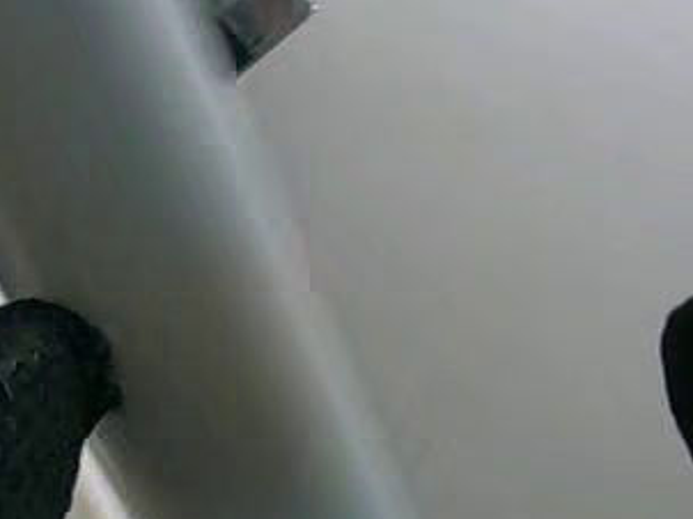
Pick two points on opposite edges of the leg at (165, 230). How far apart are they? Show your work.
True span ≈ 2.6 cm
Endpoints: (42, 293), (265, 181)
Span in the image = sqrt((265 - 42)^2 + (293 - 181)^2) = 250 px
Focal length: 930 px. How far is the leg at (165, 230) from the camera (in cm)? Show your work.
Depth = focal length * true span / span in the image = 930 * 2.6 / 250 = 9.7 cm
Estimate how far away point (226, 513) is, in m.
0.100
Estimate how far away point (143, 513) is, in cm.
10.4
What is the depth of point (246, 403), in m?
0.097
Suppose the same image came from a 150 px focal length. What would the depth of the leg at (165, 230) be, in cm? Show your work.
Depth = focal length * true span / span in the image = 150 * 2.6 / 250 = 1.6 cm
